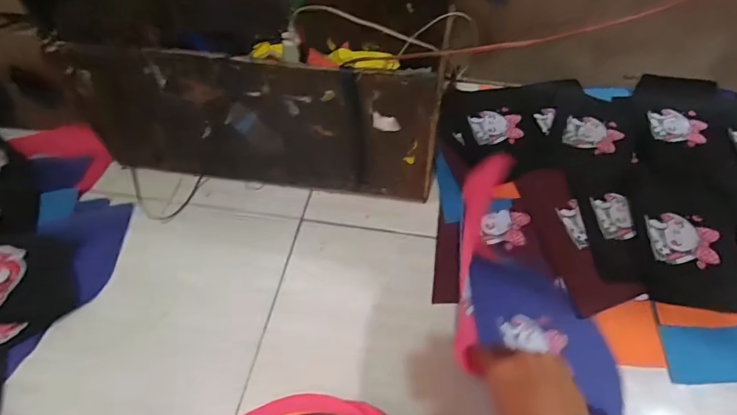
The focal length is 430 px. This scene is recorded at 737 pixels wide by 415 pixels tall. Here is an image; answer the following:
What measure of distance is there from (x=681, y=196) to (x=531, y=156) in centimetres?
23.3

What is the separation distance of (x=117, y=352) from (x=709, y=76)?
1054 mm

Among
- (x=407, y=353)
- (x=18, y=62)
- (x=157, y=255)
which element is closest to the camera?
(x=407, y=353)

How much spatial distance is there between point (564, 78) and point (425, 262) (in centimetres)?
46.5

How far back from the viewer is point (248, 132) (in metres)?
0.636

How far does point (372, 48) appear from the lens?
0.810 metres

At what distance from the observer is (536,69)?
804mm

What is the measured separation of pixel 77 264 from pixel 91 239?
0.151 feet

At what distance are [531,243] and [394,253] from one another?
0.204 metres

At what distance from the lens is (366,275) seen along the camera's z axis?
0.617 metres

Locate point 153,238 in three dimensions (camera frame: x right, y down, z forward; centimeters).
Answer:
(-32.0, 4.6, 63.2)

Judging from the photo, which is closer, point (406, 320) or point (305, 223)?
point (406, 320)

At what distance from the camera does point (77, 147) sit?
824mm

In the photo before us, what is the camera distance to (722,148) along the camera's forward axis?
28.61 inches

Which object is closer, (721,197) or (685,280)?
(685,280)

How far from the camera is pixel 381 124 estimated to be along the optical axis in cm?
56.7

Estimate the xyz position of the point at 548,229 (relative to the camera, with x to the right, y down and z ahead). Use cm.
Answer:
(27.2, 3.4, 64.3)

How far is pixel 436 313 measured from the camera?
592 millimetres

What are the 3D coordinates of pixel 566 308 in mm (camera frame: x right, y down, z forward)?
(263, 134, 565)

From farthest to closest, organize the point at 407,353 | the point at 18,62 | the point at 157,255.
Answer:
the point at 18,62
the point at 157,255
the point at 407,353

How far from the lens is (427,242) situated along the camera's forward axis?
0.649 m

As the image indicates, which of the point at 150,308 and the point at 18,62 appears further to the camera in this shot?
the point at 18,62

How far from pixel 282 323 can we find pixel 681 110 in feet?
2.578
